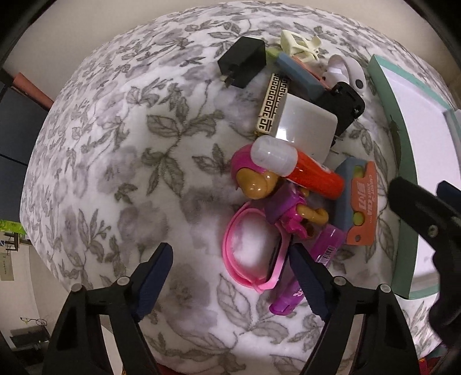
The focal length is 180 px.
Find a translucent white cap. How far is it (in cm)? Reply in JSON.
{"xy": [291, 164], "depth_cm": 9.3}
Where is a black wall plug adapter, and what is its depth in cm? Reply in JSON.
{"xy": [243, 61], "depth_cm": 13.0}
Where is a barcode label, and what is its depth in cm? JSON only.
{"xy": [327, 255], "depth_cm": 10.1}
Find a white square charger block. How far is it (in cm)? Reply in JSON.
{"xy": [305, 127], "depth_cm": 10.2}
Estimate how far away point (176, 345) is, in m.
0.126
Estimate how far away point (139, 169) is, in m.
0.165
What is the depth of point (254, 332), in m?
0.119
